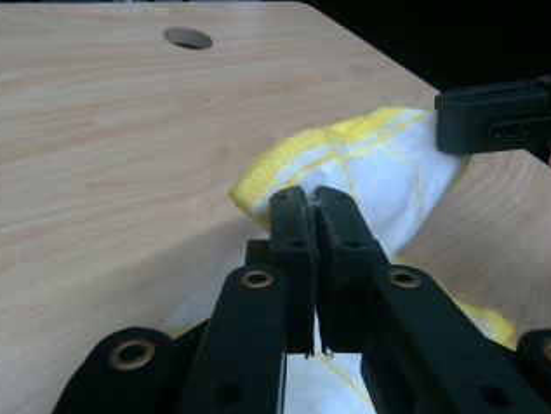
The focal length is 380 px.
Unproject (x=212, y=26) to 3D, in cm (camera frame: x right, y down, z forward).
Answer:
(-7.0, -20.1, 41.9)

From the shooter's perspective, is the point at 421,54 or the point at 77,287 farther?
the point at 421,54

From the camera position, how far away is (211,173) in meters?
0.256

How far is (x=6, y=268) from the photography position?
0.574 feet

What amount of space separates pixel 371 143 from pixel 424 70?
690 mm

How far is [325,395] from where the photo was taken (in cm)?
16.8

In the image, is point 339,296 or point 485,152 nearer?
point 339,296

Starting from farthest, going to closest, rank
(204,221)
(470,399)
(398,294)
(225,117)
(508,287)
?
(225,117) > (508,287) > (204,221) > (398,294) > (470,399)

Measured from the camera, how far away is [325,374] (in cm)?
17.4

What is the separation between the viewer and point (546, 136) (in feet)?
0.494

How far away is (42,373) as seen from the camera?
15.0 cm

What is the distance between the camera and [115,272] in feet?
0.617

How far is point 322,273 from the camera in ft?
0.274

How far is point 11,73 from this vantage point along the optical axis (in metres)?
0.273

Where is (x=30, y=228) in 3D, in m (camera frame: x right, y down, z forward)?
(-0.126, 0.011, 0.192)

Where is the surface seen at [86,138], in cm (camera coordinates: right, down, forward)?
(-12.5, -4.5, 24.8)

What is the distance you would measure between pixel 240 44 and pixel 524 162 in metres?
0.323

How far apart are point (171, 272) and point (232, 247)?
0.037 meters

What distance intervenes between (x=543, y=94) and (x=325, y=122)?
206 millimetres

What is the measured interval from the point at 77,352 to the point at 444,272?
0.709 ft

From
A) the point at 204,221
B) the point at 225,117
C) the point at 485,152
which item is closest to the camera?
the point at 485,152

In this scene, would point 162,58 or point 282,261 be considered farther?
point 162,58

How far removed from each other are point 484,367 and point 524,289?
254mm
